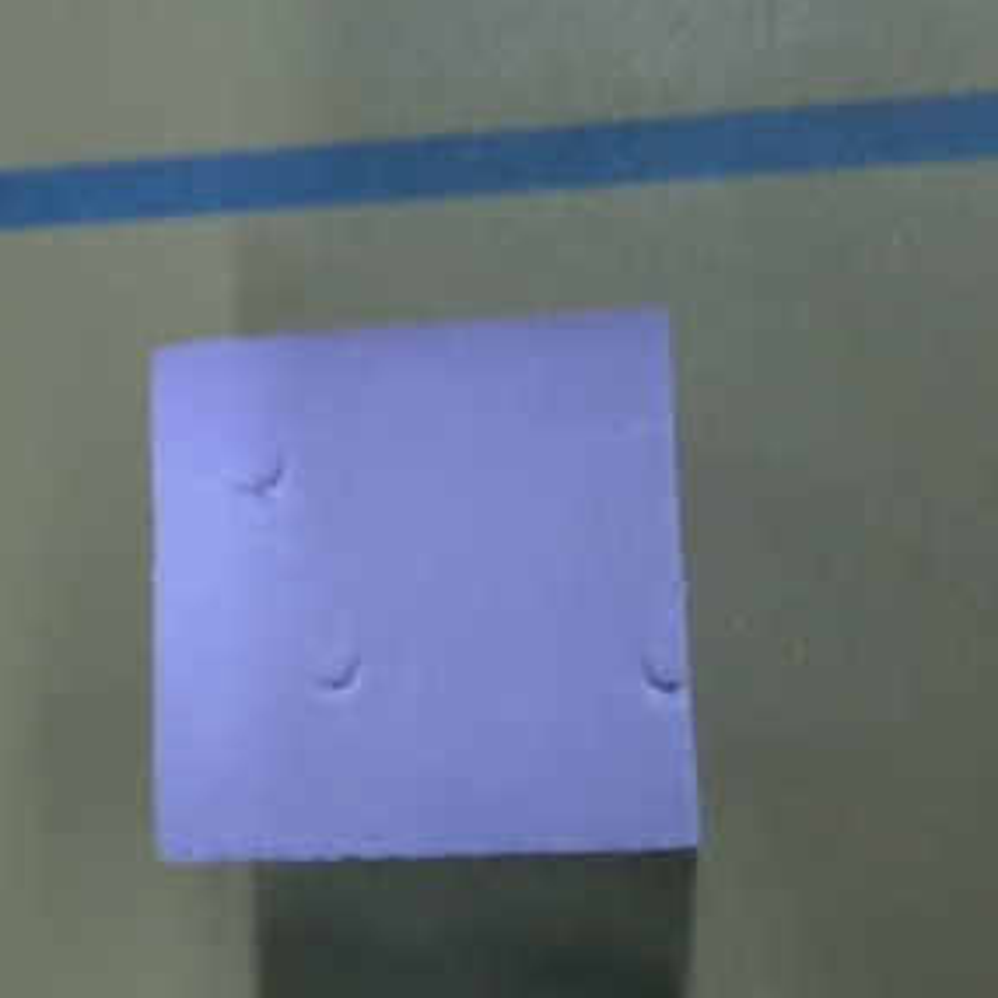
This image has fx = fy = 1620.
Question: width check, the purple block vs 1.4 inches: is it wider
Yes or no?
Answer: yes

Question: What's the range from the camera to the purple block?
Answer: That's 8.1 inches.

